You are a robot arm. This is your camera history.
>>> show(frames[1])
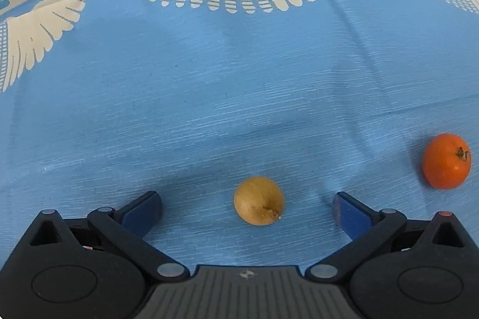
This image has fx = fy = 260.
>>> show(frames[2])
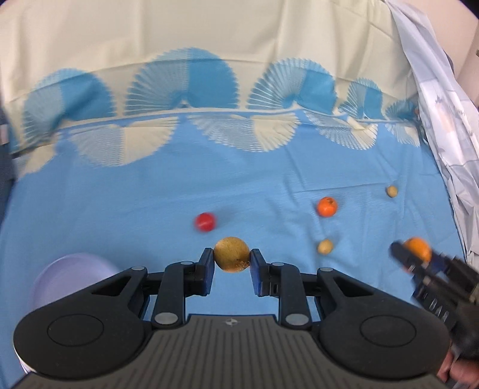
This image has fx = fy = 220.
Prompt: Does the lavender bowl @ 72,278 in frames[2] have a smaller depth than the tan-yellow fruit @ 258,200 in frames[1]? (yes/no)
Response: No.

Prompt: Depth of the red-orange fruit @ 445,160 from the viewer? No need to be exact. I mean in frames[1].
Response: 128 millimeters.

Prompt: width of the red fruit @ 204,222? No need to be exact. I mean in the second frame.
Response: 35 millimeters.

